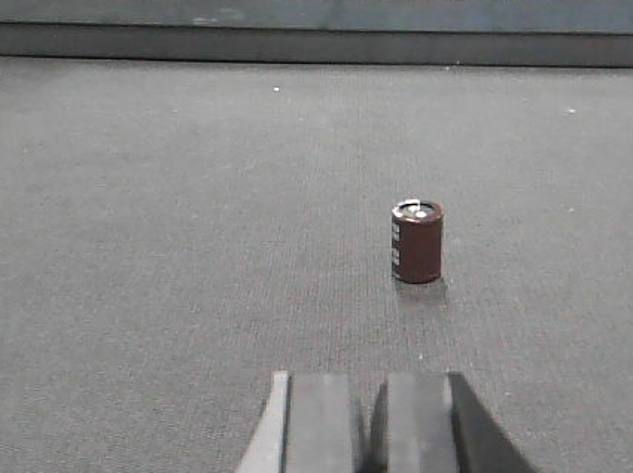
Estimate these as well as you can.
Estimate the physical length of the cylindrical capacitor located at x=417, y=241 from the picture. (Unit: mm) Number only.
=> 51
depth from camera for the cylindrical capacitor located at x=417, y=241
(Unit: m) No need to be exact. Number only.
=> 0.42
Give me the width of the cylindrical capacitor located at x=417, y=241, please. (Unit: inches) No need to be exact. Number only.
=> 1
